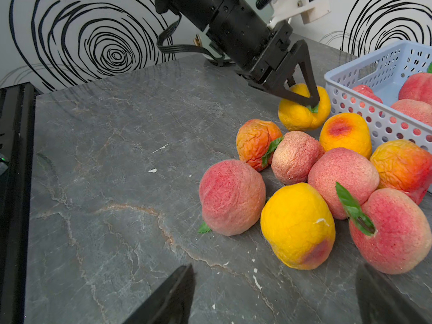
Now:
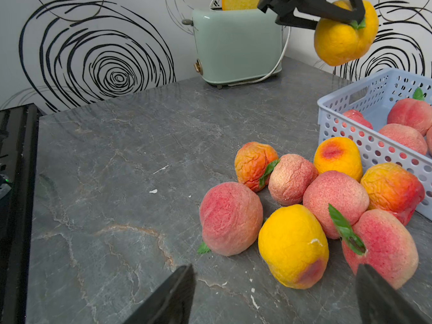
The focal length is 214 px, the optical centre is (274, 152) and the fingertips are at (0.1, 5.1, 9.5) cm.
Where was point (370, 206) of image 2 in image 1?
[380, 185]
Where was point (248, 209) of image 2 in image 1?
[249, 188]
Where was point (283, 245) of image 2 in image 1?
[286, 225]
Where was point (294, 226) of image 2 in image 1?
[298, 205]
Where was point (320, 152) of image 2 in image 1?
[326, 129]
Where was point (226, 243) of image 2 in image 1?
[226, 222]
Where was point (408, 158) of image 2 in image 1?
[423, 134]
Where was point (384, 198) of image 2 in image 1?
[395, 177]
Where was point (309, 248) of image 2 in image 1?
[314, 228]
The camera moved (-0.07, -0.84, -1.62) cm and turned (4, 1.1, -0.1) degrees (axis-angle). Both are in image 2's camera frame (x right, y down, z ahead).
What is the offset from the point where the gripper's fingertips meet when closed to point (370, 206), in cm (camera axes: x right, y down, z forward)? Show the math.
In image 1: (380, 185)
Lens distortion: small
With the camera's turn undone = (380, 185) rotated by (-4, -1.1, 0.1) degrees = (376, 200)
Parallax in x = 376 - 370 = 6 px, too small to triangulate
Depth by eye ≈ 25.7 cm
Right of the camera ≈ 11.6 cm
Down from the camera ≈ 6.0 cm
From the fingertips = (right, down, depth) - fingertips = (11.6, 6.0, 25.7) - (0.1, 5.1, 9.5) = (11.5, 0.9, 16.2) cm
Would the fingertips close on that exact spot? no
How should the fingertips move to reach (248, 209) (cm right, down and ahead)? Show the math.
In image 1: (249, 188)
Lens distortion: small
With the camera's turn undone = (249, 188) rotated by (-4, -1.1, 0.1) degrees = (244, 204)
Parallax in y = 204 - 209 = -5 px, too small to triangulate
Depth by eye ≈ 21.7 cm
Right of the camera ≈ -2.7 cm
Down from the camera ≈ 5.4 cm
From the fingertips = (right, down, depth) - fingertips = (-2.7, 5.4, 21.7) - (0.1, 5.1, 9.5) = (-2.8, 0.3, 12.2) cm
Would the fingertips close on that exact spot? no
